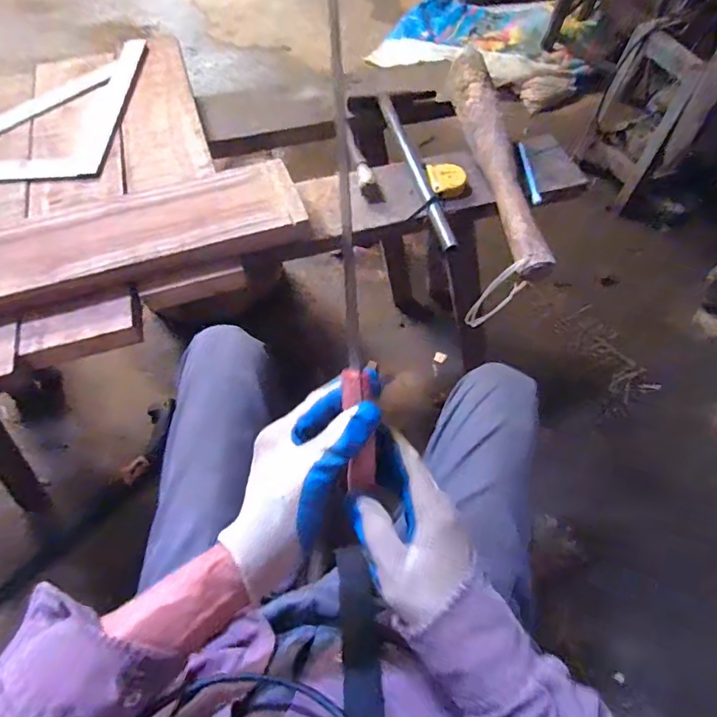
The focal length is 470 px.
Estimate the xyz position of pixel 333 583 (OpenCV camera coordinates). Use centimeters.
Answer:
(-2.5, 22.1, 45.7)

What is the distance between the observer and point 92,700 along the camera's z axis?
278 millimetres

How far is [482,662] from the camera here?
0.312m

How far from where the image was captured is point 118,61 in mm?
879

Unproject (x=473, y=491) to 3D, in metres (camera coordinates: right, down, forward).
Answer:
(0.126, 0.147, 0.513)

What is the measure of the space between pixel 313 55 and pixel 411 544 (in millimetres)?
2465

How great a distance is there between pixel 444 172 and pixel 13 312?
613 millimetres

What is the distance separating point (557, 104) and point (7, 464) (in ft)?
6.258

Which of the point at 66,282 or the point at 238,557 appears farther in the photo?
the point at 66,282

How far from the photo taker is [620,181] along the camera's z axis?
1365 millimetres

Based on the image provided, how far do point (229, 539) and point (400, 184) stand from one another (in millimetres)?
597

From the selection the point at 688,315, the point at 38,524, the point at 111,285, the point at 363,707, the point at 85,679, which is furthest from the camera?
the point at 688,315

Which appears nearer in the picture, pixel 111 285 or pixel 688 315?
pixel 111 285

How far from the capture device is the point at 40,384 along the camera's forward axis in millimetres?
1081

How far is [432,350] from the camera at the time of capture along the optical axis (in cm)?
112.8

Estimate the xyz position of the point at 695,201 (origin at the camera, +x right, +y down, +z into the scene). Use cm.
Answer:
(86.5, -40.4, 119.7)

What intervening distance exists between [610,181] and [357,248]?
0.803 m

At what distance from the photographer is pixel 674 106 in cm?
110.2

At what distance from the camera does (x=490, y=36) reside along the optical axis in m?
1.803

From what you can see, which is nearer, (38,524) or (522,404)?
(522,404)

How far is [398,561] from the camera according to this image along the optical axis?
1.050 feet

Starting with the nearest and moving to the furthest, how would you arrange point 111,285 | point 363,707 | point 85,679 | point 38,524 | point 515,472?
1. point 85,679
2. point 363,707
3. point 515,472
4. point 111,285
5. point 38,524

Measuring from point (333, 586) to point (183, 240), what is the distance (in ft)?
1.480
